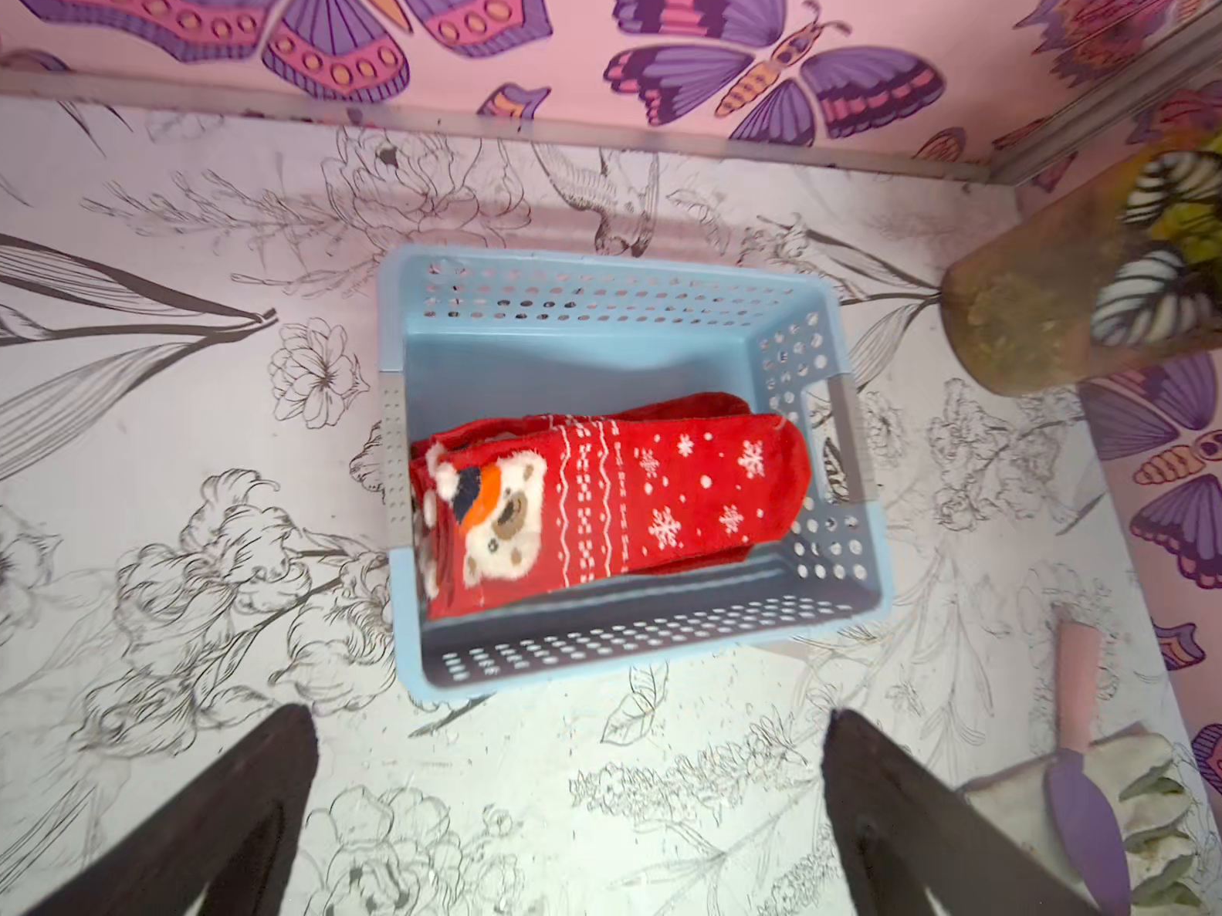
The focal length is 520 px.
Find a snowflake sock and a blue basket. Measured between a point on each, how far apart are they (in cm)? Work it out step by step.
Snowflake sock: pixel (583, 499), depth ≈ 27.9 cm
Blue basket: pixel (511, 332), depth ≈ 35.6 cm
Difference across the image ≈ 11.0 cm
Depth difference = 35.6 − 27.9 = 7.7 cm
Total distance = √(difference across the image² + depth difference²) = √(11.0² + 7.7²) = 13.4 cm
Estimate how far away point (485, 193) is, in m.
0.38
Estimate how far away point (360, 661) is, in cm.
29.7
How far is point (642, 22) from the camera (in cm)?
36.7
